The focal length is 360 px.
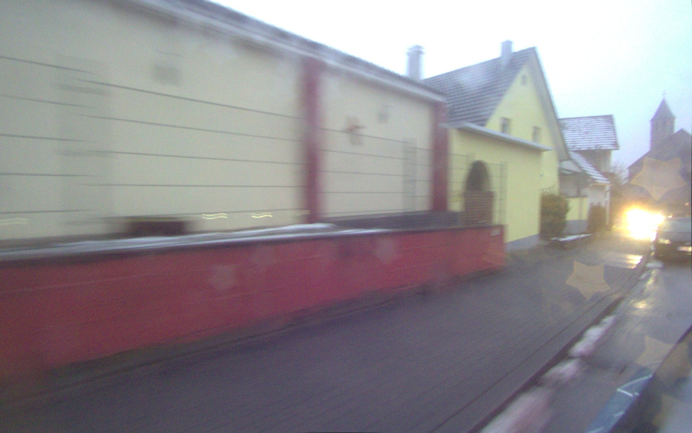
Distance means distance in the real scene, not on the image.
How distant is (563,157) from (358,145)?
18.3 metres

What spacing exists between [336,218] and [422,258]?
1.89 m

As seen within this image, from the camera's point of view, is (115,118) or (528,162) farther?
(528,162)

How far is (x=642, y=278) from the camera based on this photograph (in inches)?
335

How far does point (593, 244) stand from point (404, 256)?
13866 mm

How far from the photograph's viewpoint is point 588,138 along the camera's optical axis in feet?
99.3

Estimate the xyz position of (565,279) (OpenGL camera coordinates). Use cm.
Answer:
(468, -136, -749)

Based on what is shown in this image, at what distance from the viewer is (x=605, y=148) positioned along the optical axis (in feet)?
98.1

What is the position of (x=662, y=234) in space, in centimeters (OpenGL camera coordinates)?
(1141, -76, -1271)

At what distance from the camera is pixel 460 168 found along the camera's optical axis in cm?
912

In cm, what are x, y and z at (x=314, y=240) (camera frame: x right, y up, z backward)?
(-32, -31, -422)

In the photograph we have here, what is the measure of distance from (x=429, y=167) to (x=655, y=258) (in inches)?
383

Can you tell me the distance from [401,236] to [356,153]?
254 cm

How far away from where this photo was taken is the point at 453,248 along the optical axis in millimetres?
6475

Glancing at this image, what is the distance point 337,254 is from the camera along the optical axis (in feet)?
14.7

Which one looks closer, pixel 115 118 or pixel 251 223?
pixel 115 118

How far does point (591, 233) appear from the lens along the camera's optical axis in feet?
59.1

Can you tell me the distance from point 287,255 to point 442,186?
20.1ft

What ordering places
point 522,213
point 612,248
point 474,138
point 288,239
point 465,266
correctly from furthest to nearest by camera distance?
point 612,248 → point 522,213 → point 474,138 → point 465,266 → point 288,239

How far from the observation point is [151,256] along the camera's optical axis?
2.99 meters

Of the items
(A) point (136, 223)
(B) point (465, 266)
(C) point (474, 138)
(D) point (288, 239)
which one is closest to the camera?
(D) point (288, 239)

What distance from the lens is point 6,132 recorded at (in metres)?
3.77

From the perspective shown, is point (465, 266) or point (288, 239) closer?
point (288, 239)
